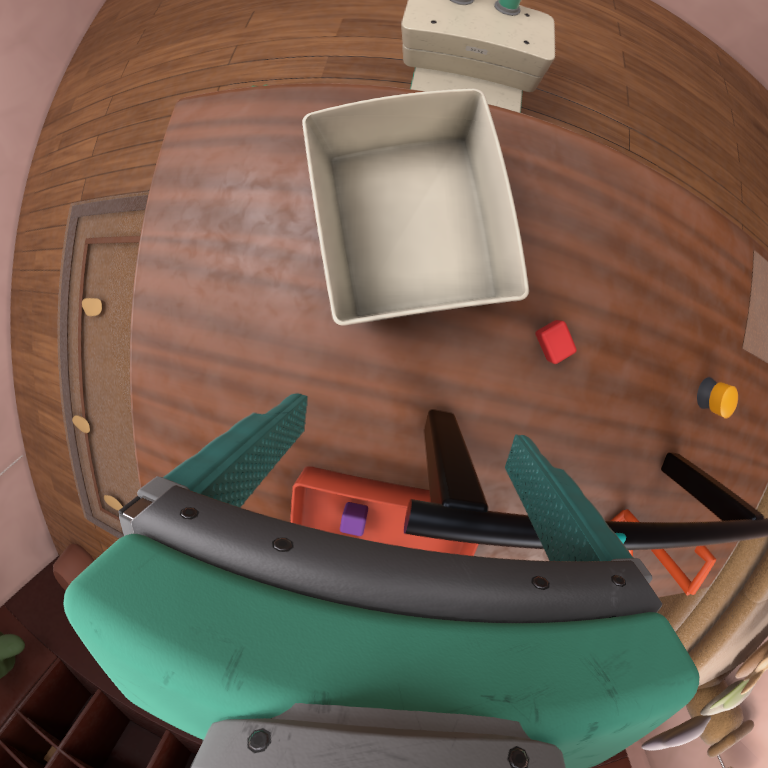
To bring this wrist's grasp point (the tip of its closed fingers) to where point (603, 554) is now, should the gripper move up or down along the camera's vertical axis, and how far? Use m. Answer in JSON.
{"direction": "down", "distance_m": 0.027}

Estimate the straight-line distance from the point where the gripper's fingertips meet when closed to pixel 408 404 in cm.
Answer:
23.4

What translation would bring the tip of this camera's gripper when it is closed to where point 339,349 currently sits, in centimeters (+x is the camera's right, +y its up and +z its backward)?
(-7.2, 7.4, -22.4)

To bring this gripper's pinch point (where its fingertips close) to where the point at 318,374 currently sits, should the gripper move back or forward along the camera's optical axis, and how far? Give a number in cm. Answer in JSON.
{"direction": "forward", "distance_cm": 23.3}

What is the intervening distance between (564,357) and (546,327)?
0.142ft

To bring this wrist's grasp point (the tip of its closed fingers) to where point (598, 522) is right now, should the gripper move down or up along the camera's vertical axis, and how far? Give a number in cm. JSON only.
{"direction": "down", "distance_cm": 2.4}

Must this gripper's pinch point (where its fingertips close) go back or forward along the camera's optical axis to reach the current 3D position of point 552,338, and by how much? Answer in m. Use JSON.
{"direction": "forward", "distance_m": 0.172}

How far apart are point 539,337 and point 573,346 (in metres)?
0.046

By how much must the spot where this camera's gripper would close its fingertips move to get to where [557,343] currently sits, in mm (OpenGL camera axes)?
(196, 80, -173)

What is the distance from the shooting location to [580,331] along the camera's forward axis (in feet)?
1.309

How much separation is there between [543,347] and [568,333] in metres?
0.037

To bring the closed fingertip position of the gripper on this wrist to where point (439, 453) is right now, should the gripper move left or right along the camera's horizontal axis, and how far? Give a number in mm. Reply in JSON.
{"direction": "right", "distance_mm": 35}

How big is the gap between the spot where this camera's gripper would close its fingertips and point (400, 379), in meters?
0.230

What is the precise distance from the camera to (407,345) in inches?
16.60

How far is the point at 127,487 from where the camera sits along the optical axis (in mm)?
1459

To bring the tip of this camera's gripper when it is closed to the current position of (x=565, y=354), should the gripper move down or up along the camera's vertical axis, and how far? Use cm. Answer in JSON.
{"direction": "up", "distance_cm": 6.7}

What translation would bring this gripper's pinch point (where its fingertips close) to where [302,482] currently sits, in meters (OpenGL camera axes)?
(-0.120, -0.097, -0.215)

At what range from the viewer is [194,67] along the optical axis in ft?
3.109

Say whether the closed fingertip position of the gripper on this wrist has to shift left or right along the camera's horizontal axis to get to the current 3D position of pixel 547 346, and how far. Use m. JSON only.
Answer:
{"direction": "right", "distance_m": 0.183}

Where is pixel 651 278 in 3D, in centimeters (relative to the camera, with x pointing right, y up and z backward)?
(38.4, 15.1, -37.0)
